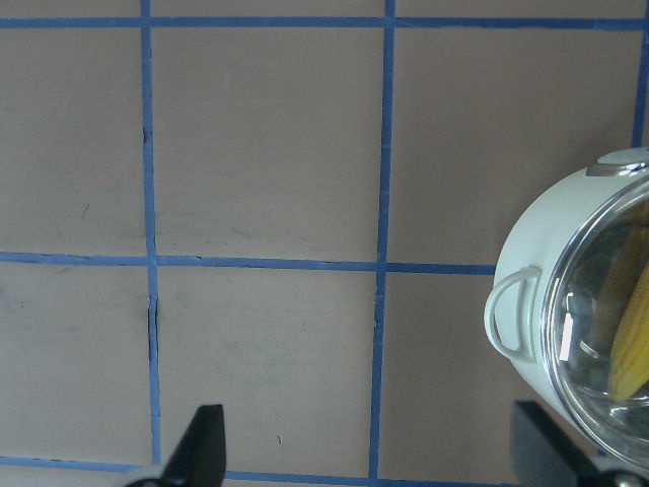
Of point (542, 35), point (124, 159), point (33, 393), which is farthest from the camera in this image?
point (33, 393)

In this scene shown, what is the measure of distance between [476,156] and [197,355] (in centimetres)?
35.3

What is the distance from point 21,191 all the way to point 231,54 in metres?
0.26

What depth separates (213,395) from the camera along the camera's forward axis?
0.51 m

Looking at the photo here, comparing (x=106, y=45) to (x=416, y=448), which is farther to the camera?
(x=416, y=448)

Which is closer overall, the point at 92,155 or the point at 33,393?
the point at 92,155

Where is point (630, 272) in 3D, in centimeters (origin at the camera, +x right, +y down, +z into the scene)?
(27.5, 2.7, 42.7)

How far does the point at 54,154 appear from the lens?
0.48m

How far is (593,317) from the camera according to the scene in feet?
1.43

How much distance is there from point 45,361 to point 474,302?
0.47 meters

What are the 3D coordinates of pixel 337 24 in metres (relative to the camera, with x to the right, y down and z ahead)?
(0.008, -0.210, 0.452)

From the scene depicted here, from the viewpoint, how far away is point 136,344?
19.80 inches

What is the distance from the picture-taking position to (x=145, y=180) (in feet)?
1.58

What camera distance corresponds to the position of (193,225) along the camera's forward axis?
0.48 metres

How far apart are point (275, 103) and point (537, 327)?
311 millimetres

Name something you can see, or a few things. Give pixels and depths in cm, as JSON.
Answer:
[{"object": "pot", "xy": [527, 244], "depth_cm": 38.8}]

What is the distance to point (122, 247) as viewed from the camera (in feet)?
1.61

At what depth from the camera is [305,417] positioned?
0.50 metres
